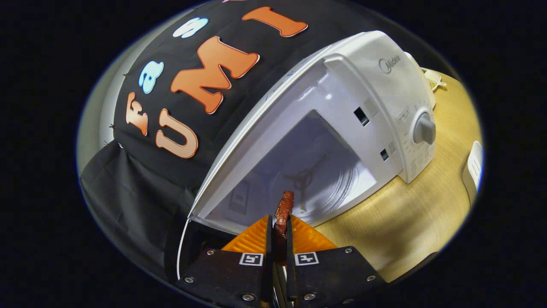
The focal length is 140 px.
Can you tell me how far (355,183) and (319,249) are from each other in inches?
7.42

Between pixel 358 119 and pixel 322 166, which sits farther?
pixel 322 166

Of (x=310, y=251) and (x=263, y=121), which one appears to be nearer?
(x=310, y=251)

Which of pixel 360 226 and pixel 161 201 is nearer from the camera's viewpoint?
pixel 360 226

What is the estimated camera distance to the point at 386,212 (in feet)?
0.56

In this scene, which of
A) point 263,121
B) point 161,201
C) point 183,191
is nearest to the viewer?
point 263,121

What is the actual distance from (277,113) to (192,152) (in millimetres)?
757

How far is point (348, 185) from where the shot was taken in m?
0.23

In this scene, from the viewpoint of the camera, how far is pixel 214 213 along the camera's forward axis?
0.764 ft

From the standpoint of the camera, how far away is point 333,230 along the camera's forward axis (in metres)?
0.23

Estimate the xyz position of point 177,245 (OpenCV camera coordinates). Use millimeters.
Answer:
(-609, 599, 512)

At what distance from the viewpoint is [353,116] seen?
0.403ft

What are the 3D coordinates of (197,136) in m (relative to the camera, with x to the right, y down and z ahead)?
(-0.412, -0.138, 0.628)

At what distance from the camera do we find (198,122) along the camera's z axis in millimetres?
575

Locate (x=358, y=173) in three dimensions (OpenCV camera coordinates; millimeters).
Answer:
(149, 28, 227)

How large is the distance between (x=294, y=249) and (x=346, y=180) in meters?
0.21

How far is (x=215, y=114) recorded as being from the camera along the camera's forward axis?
559 millimetres

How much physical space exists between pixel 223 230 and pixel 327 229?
21.3 centimetres

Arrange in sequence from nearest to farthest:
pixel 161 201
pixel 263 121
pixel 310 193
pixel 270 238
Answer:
pixel 270 238 < pixel 263 121 < pixel 310 193 < pixel 161 201

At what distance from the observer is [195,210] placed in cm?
19.8

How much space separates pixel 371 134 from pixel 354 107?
4.7 centimetres

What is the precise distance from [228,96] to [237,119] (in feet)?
0.42

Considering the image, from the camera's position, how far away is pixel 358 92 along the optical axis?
0.330 ft
